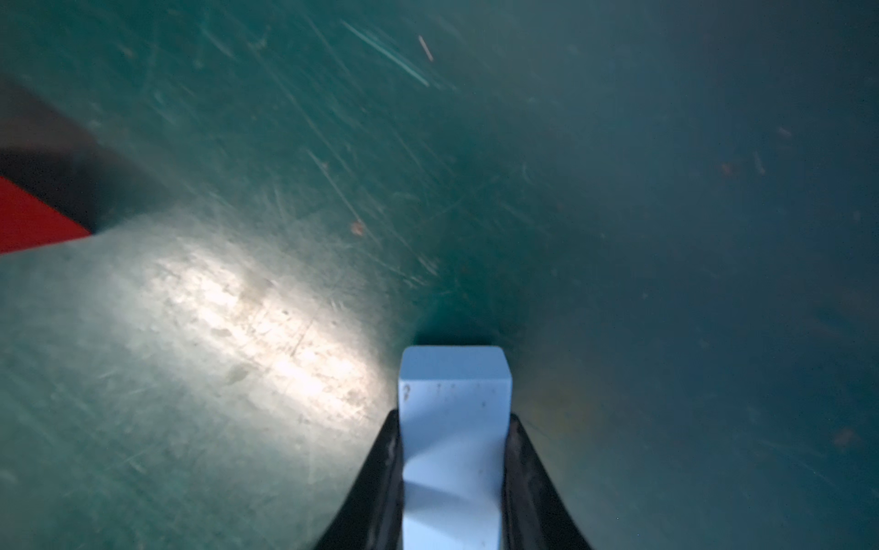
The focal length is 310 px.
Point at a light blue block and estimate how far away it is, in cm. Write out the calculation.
Pixel: (456, 382)
Edges: (403, 448), (504, 448)
Apparent size = 504 − 403 = 101 px
Actual size ≈ 2.6 cm
Distance from the camera = focal length × actual size / apparent size = 310 × 2.6 / 101 = 8.0 cm
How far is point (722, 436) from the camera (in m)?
0.101
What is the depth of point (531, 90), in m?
0.080
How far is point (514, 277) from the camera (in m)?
0.090
